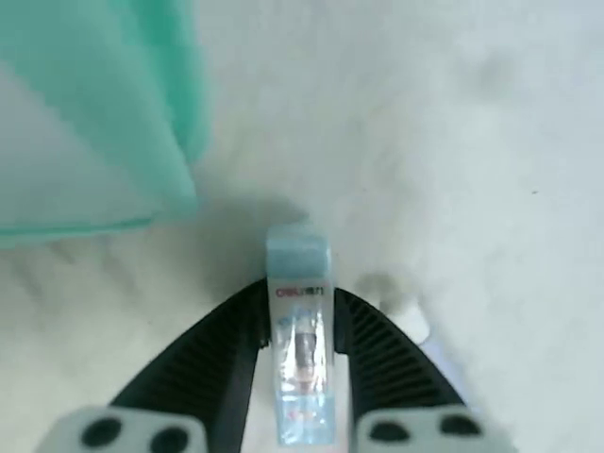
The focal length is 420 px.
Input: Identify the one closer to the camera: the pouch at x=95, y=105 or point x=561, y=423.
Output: The pouch at x=95, y=105 is closer.
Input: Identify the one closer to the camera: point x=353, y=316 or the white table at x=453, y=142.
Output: Point x=353, y=316 is closer.
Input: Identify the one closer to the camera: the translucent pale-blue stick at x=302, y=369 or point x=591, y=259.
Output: The translucent pale-blue stick at x=302, y=369 is closer.
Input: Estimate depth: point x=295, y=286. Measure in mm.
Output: Maybe 123 mm.
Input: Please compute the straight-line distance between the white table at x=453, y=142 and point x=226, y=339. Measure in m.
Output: roughly 0.098 m
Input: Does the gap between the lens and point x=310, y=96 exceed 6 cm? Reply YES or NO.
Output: YES
